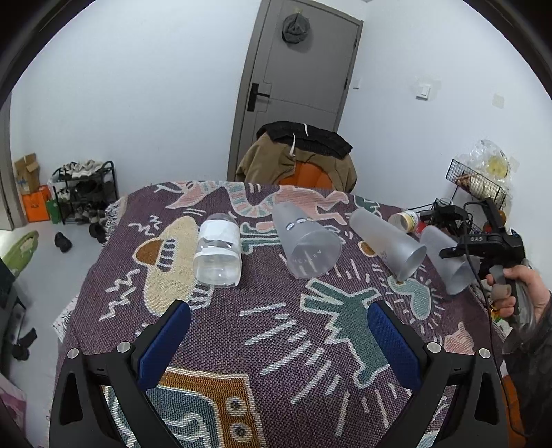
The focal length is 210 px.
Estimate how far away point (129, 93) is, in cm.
102.0
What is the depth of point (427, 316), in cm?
29.4
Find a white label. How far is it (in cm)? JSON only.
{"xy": [217, 229], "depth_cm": 28.1}
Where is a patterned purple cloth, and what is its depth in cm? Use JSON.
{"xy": [278, 359], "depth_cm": 21.2}
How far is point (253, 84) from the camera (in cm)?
127.8
